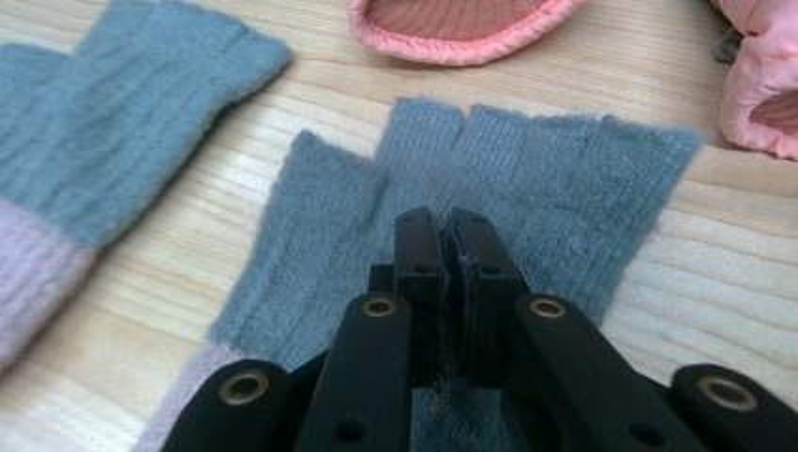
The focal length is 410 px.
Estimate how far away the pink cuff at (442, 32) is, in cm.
14.7
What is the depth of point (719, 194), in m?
0.128
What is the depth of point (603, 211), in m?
0.098
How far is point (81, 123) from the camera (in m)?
0.140
